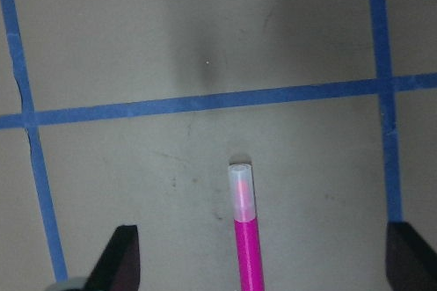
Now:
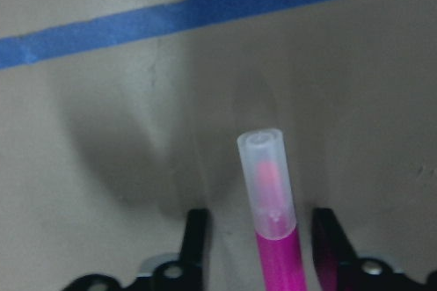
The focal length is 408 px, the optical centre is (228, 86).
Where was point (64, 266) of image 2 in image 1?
[116, 203]
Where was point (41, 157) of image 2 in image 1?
[116, 148]
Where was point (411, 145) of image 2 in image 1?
[291, 172]
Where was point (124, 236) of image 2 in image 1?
[147, 193]
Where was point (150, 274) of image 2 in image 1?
on the gripper
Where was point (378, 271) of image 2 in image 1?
on the gripper
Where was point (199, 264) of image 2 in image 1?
on the gripper
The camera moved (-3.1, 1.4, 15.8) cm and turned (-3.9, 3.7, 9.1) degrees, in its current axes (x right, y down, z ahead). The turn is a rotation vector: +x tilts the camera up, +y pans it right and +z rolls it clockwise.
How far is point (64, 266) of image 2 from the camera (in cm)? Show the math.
Match in image 1: (116, 203)
Lens distortion: small
With the camera's turn undone = (116, 203) rotated by (3.9, -3.7, -9.1) degrees = (108, 194)
Shift in y = 194 − 266 = -72 px
Pixels from centre = 194 − 86 = 108 px
Depth = (focal length × move down − pixels from centre × move ahead) ÷ shift = (408 × 1.4 − 108 × 15.8) ÷ (-72) = (571.2 − 1706.4) ÷ (-72) = -1135.2 ÷ (-72) = 15.8 cm
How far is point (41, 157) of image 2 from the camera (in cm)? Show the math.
Match in image 1: (116, 148)
Lens distortion: small
With the camera's turn undone = (116, 148) rotated by (3.9, -3.7, -9.1) degrees = (98, 140)
Shift in x = 98 − 41 = 57 px
Pixels from centre = 98 − 228 = -130 px
Depth = (focal length × move right − pixels from centre × move ahead) ÷ shift = (408 × (-3.1) − (-130) × 15.8) ÷ 57 = (-1264.8 − (-2054)) ÷ 57 = 789.2 ÷ 57 = 13.8 cm
